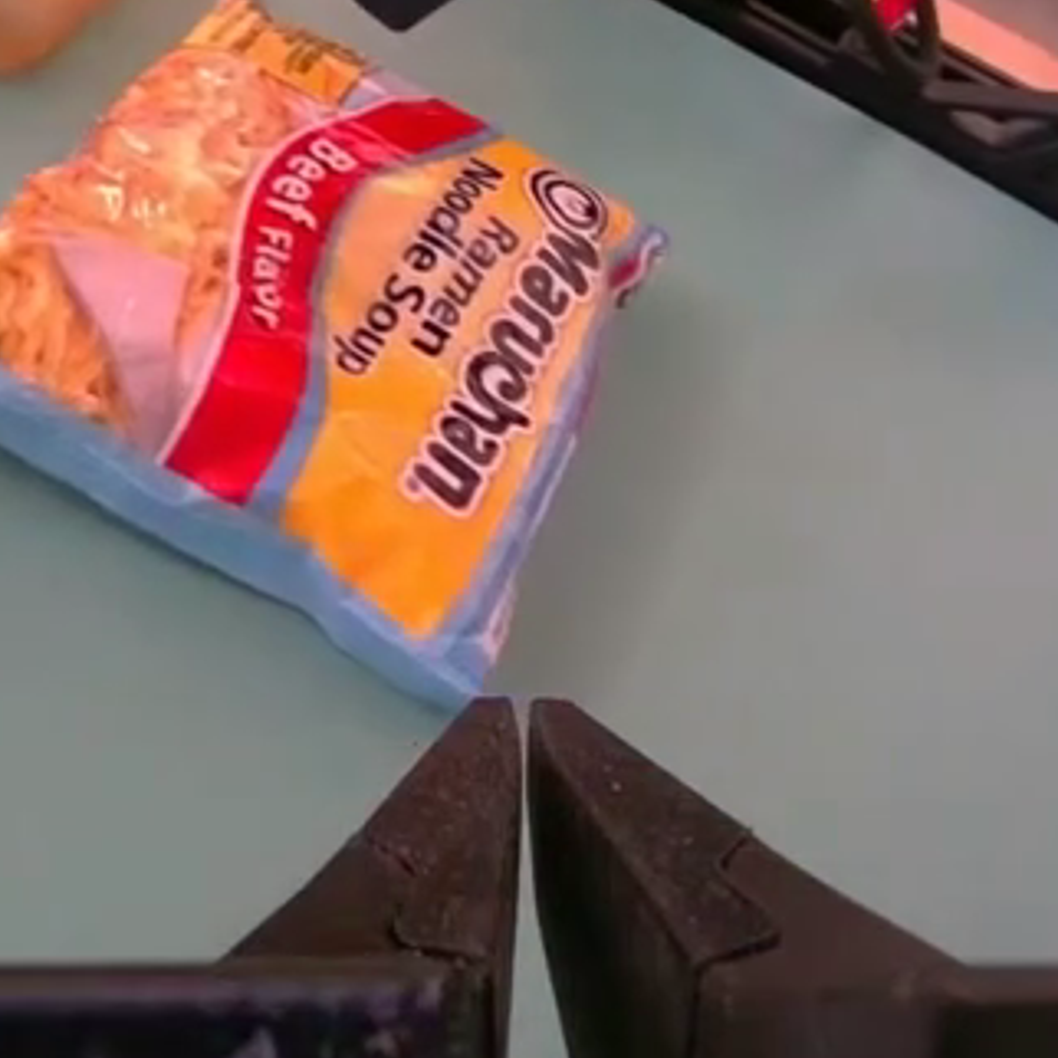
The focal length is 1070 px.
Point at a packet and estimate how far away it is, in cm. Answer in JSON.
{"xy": [261, 323], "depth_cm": 17.8}
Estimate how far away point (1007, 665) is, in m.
0.242
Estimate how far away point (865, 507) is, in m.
0.260
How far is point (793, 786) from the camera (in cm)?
20.5
